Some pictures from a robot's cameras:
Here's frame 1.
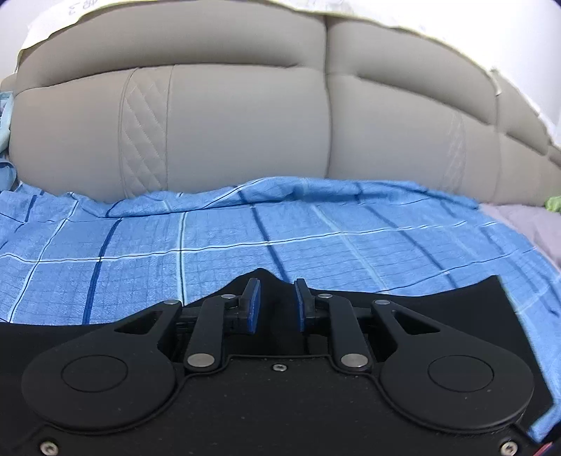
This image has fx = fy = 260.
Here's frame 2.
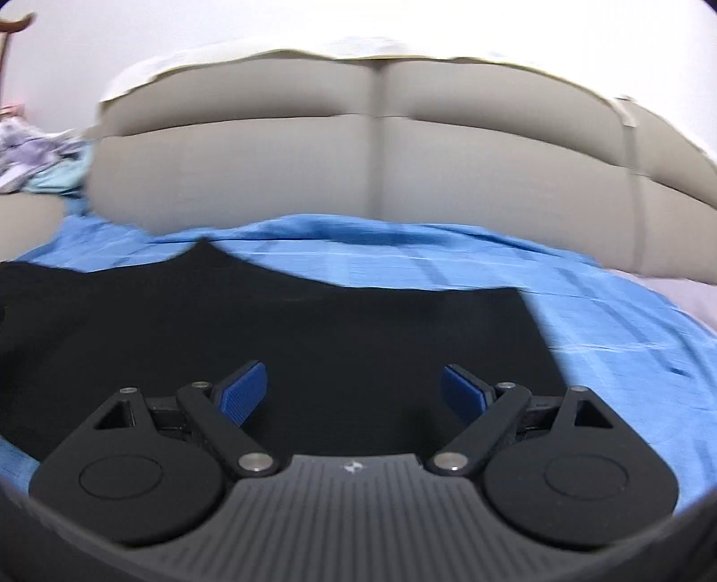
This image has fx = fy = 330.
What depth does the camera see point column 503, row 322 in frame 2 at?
Approx. 253 millimetres.

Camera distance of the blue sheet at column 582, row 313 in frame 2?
Approx. 307 millimetres.

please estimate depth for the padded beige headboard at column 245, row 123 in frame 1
Approx. 413 millimetres.

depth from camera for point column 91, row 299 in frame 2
Approx. 240 millimetres.

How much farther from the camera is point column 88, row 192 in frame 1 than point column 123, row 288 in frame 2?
101 millimetres.

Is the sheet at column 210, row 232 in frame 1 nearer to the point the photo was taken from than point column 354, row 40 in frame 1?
Yes.

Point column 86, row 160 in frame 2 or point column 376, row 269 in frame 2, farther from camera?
Point column 86, row 160 in frame 2.

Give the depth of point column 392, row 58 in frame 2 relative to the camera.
Approx. 588 millimetres.

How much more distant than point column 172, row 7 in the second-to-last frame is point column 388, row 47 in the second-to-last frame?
Approx. 129 millimetres.

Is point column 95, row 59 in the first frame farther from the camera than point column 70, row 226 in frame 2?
No.

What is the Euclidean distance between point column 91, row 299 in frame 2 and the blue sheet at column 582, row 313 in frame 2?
Approx. 502 millimetres.

